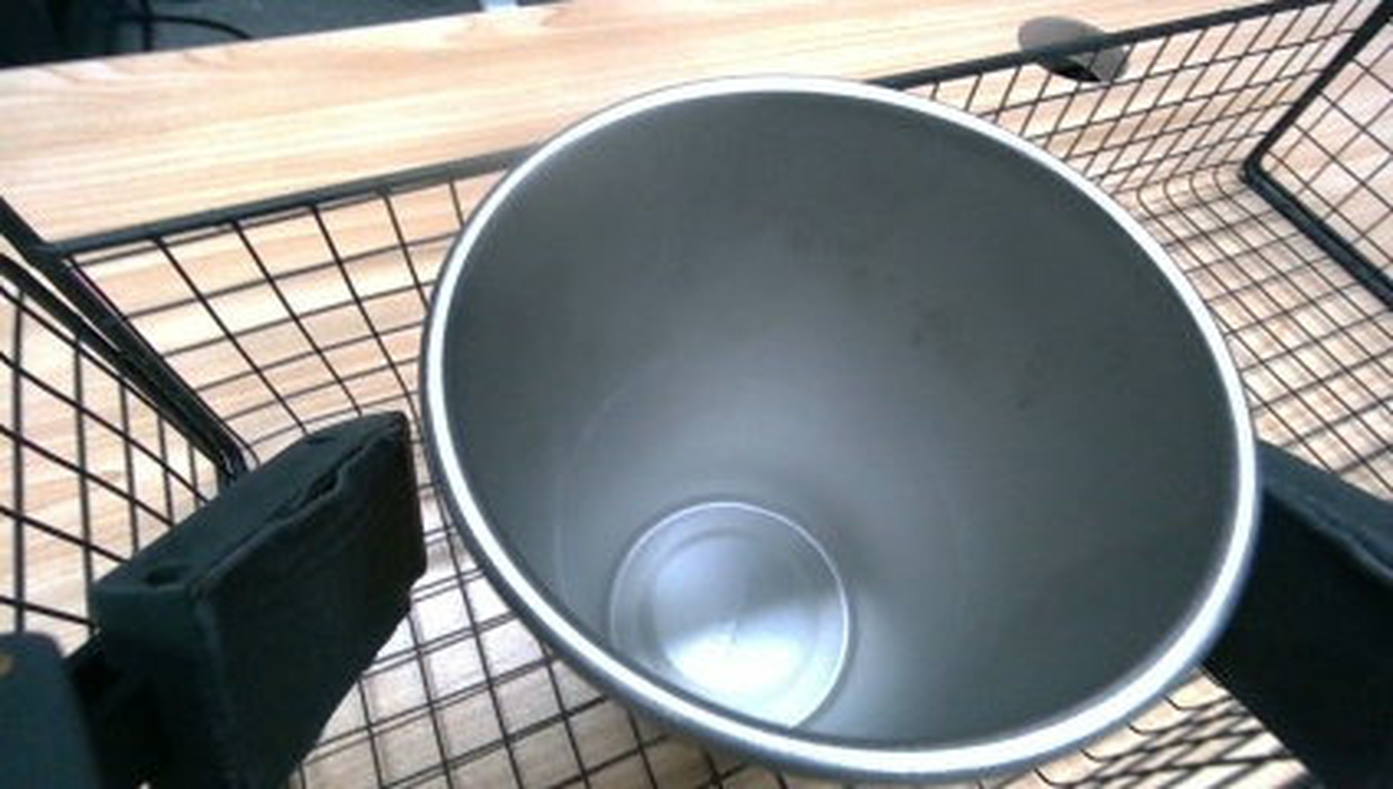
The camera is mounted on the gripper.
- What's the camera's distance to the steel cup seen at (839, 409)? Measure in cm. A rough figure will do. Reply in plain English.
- The camera sees the steel cup seen at (839, 409) at a depth of 14cm.
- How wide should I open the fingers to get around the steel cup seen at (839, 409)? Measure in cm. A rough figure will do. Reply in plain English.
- In reality, the steel cup seen at (839, 409) is 8cm wide.
